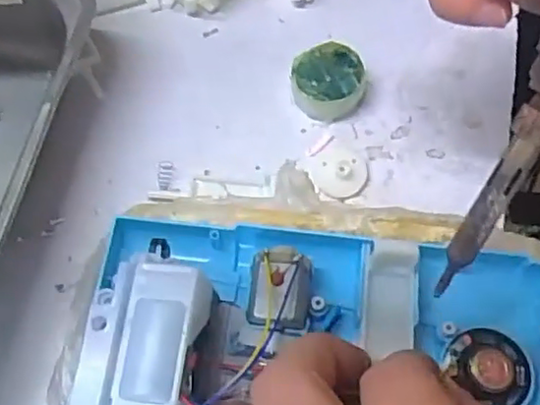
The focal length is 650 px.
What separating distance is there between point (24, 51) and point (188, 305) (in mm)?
180

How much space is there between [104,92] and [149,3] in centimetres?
5.6

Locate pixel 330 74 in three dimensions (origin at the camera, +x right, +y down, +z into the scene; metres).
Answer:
(0.027, -0.058, 0.290)

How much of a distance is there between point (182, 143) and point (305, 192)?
0.253ft

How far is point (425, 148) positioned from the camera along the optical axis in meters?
0.29

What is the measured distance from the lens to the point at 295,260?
21.7 centimetres

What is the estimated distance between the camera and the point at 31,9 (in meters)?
0.29

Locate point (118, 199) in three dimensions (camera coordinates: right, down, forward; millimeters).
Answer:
(-66, -2, 283)

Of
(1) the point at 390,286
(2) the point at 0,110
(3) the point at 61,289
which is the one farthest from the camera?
(2) the point at 0,110

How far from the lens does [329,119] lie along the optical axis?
0.30m

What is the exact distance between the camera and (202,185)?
0.916 feet

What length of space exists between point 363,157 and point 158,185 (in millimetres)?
92

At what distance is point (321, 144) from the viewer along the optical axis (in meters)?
0.29

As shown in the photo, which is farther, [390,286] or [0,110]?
[0,110]

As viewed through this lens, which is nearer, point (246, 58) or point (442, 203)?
point (442, 203)

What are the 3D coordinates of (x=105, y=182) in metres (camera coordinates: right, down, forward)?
(-0.073, -0.009, 0.286)

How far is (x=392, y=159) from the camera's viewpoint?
0.29m

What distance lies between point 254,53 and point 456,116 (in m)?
0.10

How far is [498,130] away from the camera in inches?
11.57

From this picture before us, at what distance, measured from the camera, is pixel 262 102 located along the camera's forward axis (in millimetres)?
305

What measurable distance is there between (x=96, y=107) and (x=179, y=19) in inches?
2.51

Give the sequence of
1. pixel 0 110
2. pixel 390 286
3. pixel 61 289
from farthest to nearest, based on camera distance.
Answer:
pixel 0 110
pixel 61 289
pixel 390 286
